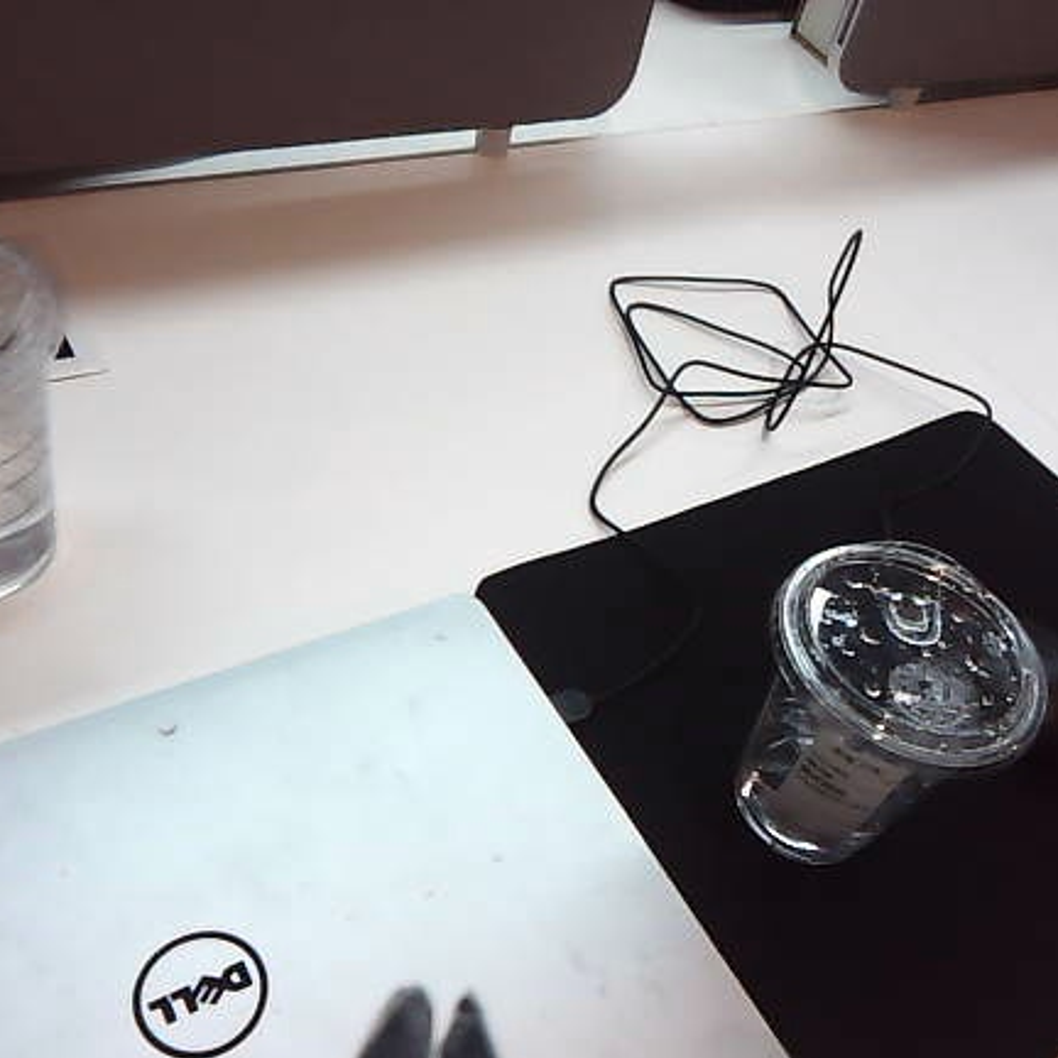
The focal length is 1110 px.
Which horizontal direction does the cup take toward the laptop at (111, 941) in this image, right or left?
=> left
Measured from the cup, is the laptop up or down in the camera frame?
=> down
Is the width of the cup greater than 1.9 in? (yes/no)
=> yes
